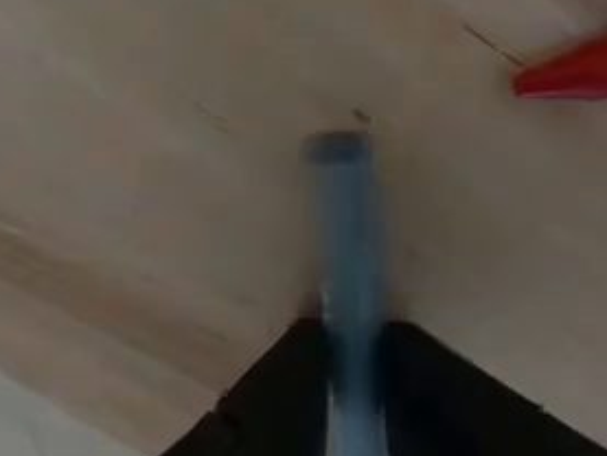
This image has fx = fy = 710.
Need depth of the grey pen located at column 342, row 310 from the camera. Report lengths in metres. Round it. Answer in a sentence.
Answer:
The camera is separated from the grey pen located at column 342, row 310 by 0.10 m.
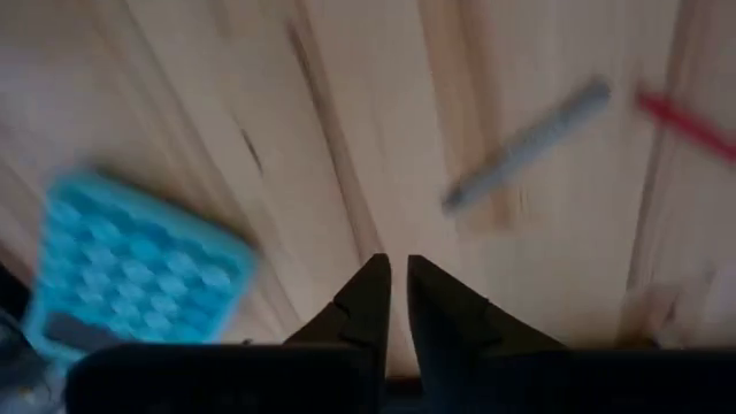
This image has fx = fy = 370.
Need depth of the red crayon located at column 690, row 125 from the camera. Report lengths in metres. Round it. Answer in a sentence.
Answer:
The camera is separated from the red crayon located at column 690, row 125 by 0.16 m.
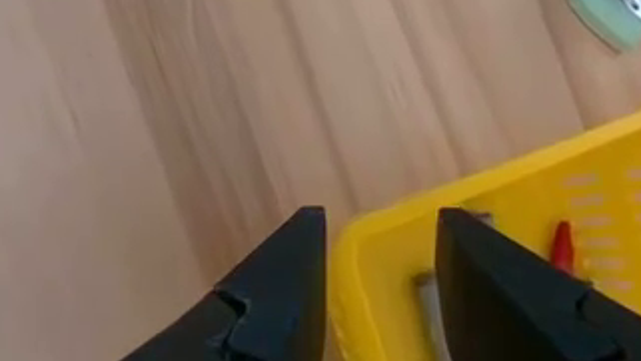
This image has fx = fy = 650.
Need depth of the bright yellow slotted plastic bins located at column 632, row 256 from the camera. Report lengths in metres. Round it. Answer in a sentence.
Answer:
The camera is separated from the bright yellow slotted plastic bins located at column 632, row 256 by 0.21 m.
